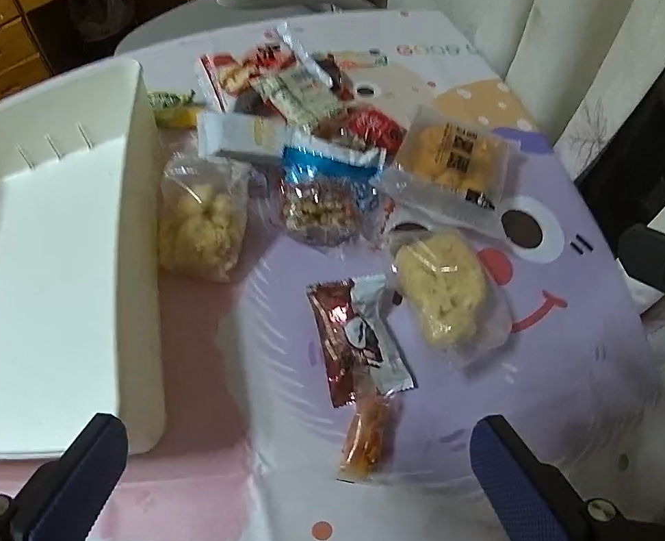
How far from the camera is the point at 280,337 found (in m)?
0.28

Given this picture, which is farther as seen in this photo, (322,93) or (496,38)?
(496,38)

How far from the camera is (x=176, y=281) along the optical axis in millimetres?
303

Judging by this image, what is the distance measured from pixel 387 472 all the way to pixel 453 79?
0.40 meters

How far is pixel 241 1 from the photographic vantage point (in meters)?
0.49

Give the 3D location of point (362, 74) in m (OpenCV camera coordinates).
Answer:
(0.036, -0.213, 0.425)

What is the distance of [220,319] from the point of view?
0.949 feet

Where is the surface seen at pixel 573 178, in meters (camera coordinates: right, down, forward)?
(0.244, -0.096, 0.370)

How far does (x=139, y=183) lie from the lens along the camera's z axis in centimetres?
27.5

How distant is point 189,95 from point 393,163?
0.21 meters

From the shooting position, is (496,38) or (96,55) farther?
(96,55)

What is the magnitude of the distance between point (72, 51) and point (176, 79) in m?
1.26

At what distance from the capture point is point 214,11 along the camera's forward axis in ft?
2.80

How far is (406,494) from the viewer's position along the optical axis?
0.24 meters

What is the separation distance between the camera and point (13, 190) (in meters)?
0.35

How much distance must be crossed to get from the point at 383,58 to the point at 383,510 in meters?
0.45

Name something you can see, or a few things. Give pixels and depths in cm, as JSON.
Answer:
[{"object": "orange-yellow packet", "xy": [454, 152], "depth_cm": 30.9}, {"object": "yellow cake packet", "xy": [444, 285], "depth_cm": 27.0}, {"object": "small orange packet", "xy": [369, 436], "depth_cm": 23.7}, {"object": "empty white bin", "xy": [23, 275], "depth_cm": 30.3}]

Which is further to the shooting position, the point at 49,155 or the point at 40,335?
the point at 49,155
